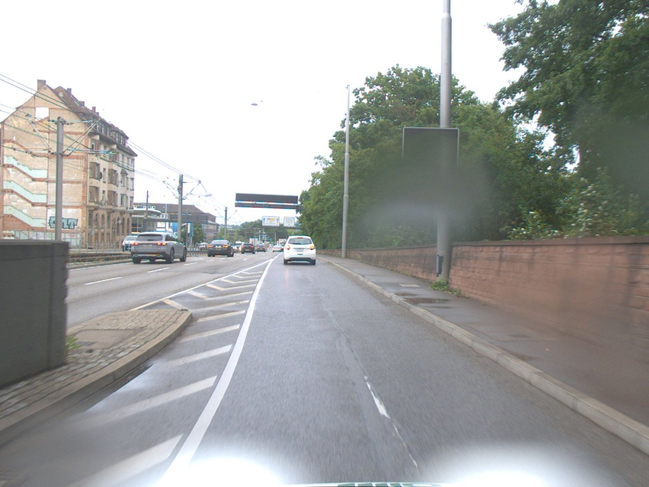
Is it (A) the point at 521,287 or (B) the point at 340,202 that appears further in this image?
(B) the point at 340,202

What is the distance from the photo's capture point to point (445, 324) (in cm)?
1077

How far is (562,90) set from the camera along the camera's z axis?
61.4ft

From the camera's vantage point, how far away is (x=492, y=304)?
1348 cm

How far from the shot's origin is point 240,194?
80.0 metres

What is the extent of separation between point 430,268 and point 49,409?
15.2 metres

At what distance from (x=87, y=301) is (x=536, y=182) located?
50.9 ft

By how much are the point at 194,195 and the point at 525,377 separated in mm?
65134

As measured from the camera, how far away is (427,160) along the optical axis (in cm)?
1726

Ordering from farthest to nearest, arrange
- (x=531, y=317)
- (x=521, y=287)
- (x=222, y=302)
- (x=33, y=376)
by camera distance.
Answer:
(x=222, y=302) > (x=521, y=287) > (x=531, y=317) > (x=33, y=376)

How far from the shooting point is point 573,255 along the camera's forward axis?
385 inches

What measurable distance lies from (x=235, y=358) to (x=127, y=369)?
57.0 inches

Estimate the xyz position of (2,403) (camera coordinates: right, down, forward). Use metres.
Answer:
(-2.69, 1.27, 5.62)

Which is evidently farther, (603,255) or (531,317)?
(531,317)

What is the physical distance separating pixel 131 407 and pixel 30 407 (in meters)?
0.84

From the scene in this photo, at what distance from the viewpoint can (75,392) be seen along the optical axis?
20.0 ft

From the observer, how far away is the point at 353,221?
47.0 meters

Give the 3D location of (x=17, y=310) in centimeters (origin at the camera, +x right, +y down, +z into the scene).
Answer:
(-282, 59, 618)

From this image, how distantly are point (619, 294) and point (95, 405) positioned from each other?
6306mm

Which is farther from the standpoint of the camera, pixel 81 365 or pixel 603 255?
pixel 603 255

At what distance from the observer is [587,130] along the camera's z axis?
760 inches

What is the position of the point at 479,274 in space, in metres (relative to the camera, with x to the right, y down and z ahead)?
(3.53, 0.66, 14.73)

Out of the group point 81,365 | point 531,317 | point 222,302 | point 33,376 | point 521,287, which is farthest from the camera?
point 222,302
